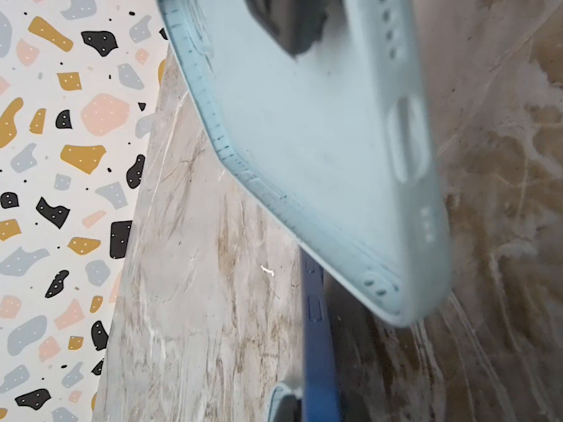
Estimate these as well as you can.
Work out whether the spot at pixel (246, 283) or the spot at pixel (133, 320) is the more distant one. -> the spot at pixel (133, 320)
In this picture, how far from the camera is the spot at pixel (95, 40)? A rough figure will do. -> roughly 58 cm
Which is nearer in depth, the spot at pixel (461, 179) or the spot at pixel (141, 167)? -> the spot at pixel (461, 179)
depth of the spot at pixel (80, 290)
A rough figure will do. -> roughly 66 cm
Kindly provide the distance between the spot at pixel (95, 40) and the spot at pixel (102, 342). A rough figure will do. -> roughly 43 cm
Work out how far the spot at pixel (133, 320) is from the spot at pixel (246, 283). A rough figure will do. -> roughly 31 cm
